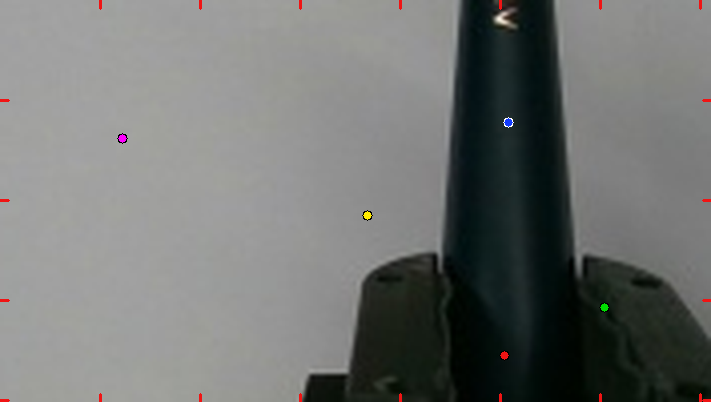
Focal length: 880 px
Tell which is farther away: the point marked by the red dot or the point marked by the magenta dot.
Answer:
point marked by the magenta dot
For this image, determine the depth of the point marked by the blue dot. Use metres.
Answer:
0.102
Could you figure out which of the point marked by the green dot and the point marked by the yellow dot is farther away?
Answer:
point marked by the yellow dot
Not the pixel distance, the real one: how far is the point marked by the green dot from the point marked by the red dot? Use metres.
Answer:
0.011
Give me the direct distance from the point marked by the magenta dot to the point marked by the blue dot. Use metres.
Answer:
0.104
